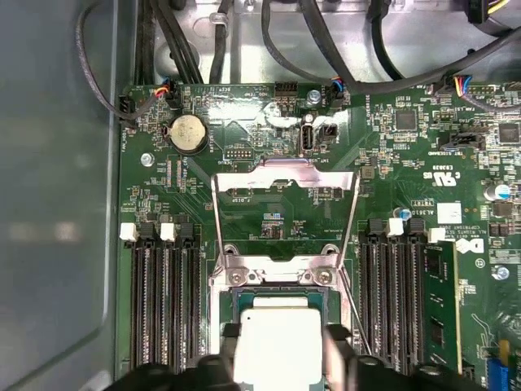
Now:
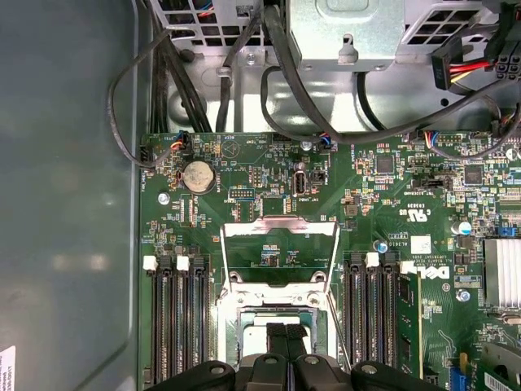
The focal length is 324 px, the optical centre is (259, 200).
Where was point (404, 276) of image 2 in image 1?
[434, 246]
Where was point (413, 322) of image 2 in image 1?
[446, 300]
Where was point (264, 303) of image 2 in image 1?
[265, 281]
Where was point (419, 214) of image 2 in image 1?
[447, 178]
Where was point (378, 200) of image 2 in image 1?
[398, 162]
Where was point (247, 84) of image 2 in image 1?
[246, 34]
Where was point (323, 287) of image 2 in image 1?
[336, 260]
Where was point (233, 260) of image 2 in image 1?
[228, 231]
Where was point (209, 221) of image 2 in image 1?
[201, 186]
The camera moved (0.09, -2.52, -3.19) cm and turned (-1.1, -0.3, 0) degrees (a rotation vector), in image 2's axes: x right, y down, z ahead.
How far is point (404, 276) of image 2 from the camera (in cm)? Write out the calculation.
Match in image 1: (434, 246)
Lens distortion: small
Without the rotation = (434, 246) rotated by (1.1, 0.3, 0) degrees = (436, 240)
Shift in y = 240 − 276 = -36 px
Pixels from centre = 240 − 200 = 40 px
Depth = (focal length × move down − pixels from centre × move ahead) / shift = (324 × (-2.52) − 40 × (-3.19)) / (-36) = (-816.48 − (-127.6)) / (-36) = -688.88 / (-36) = 19.1 cm
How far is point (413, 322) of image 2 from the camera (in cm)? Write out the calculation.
Match in image 1: (446, 300)
Lens distortion: small
Without the rotation = (446, 300) rotated by (1.1, 0.3, 0) degrees = (447, 294)
Shift in x = 447 − 413 = 34 px
Pixels from centre = 447 − 259 = 188 px
Depth = (focal length × move right − pixels from centre × move ahead) / shift = (324 × 0.09 − 188 × (-3.19)) / 34 = (29.16 − (-599.72)) / 34 = 628.88 / 34 = 18.5 cm
